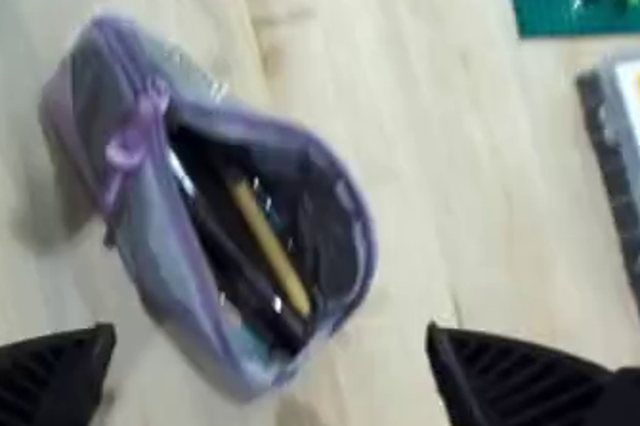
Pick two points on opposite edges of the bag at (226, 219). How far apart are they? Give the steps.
Physical size ≈ 21.0 cm
Endpoints: (66, 59), (336, 329)
Size in the image = √((336 − 66)² + (329 − 59)²) = 382 px
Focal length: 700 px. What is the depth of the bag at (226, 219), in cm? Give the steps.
Depth = focal length × physical size ÷ size in the image = 700 × 21.0 ÷ 382 = 38.5 cm
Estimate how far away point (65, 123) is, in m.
0.398
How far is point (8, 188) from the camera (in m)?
0.402
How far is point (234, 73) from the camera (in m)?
0.444
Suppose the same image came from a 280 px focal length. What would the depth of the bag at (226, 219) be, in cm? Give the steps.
Depth = focal length × physical size ÷ size in the image = 280 × 21.0 ÷ 382 = 15.4 cm
